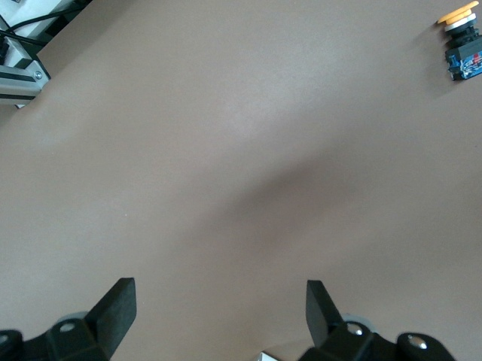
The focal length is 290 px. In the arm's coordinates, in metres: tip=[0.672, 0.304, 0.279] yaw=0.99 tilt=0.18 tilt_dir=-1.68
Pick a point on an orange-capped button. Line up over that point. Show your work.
Orange-capped button: pixel (463, 41)
Going straight down, the gripper lands at: (264, 184)
Offset right in the image ≈ 0.238 m
Offset up in the image ≈ 0.182 m
Image right, in the arm's axes = (cos(yaw), sin(yaw)) = (cos(0.99), sin(0.99)) = (0.549, 0.836)
Image up, in the arm's axes = (-sin(yaw), cos(yaw)) = (-0.836, 0.549)
Move = offset right * image right + offset up * image up = 0.238 * (0.549, 0.836) + 0.182 * (-0.836, 0.549) = (-0.021, 0.299) m
New position = tip + move = (0.672, 0.304) + (-0.021, 0.299) = (0.651, 0.603) m
Length of the move = sqrt((-0.021)^2 + 0.299^2) = 0.300 m
Already lined up (within 0.02 m)? 0.300 >= 0.02, so no
